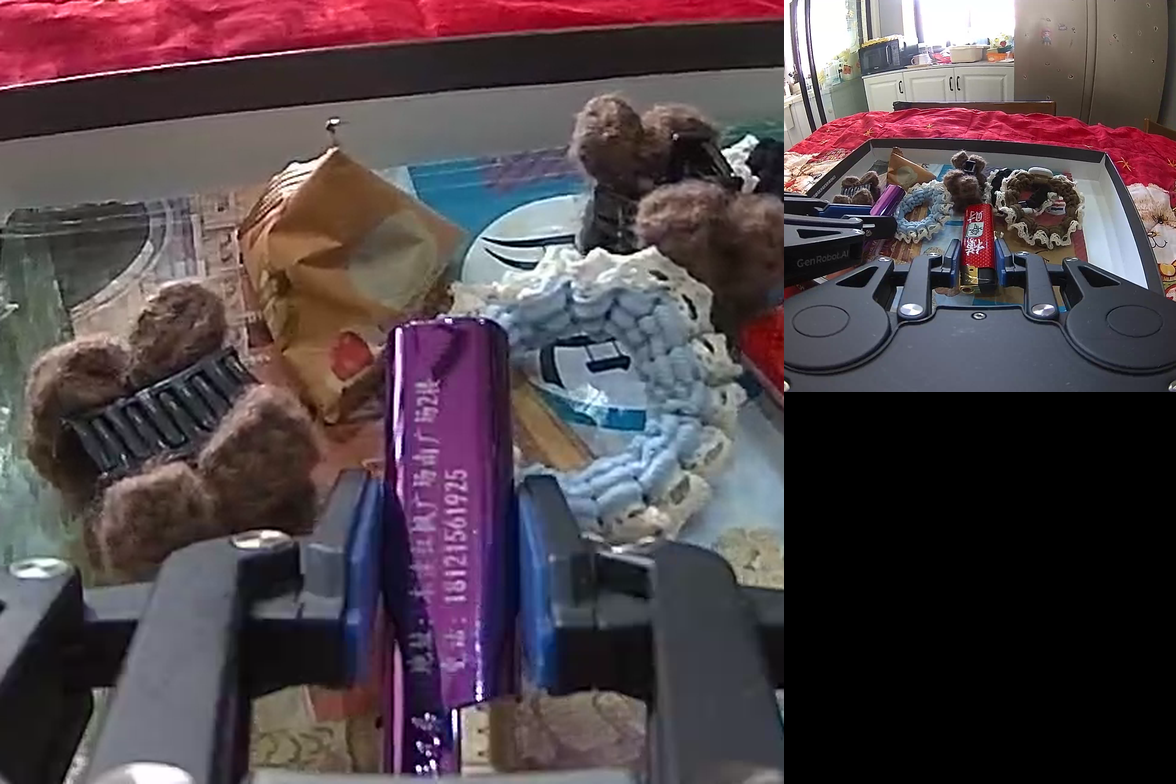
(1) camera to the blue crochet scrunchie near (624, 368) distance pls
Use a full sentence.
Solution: The blue crochet scrunchie near (624, 368) is at a depth of 18.9 cm.
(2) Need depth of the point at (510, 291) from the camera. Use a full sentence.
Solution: From where the picture was taken, the point at (510, 291) is about 19.0 cm away.
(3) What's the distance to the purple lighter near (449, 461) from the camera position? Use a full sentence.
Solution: From the look of it, the purple lighter near (449, 461) is 13.8 cm from the camera.
